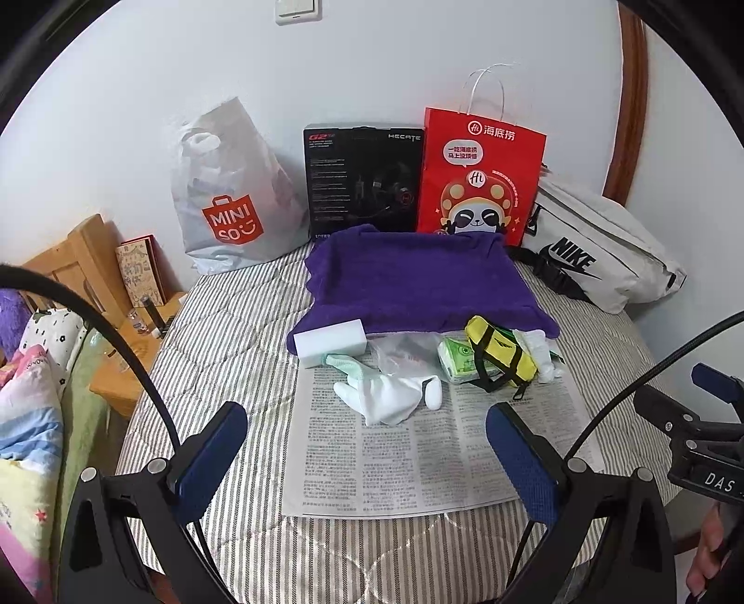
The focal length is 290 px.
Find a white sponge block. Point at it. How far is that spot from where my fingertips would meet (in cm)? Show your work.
Where the fingertips would meet: pixel (367, 396), depth ~ 13.1 cm
White sponge block: pixel (330, 343), depth ~ 31.6 cm
Ahead = object depth - fingertip depth = 31.6 - 13.1 = 18.5 cm
Right of the fingertips ~ -4.1 cm
Down from the fingertips ~ -1.2 cm
Straight-line distance = sqrt(ahead**2 + right**2 + down**2) = sqrt(18.5**2 + (-4.1)**2 + (-1.2)**2) = 19.0 cm
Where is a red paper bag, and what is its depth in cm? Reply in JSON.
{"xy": [479, 180], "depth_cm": 45.1}
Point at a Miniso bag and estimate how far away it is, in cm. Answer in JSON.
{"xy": [227, 200], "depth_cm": 37.2}
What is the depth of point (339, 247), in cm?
50.3
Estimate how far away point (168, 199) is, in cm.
54.0
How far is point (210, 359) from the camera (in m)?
0.360
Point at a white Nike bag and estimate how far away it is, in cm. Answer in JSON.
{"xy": [600, 252], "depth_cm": 39.1}
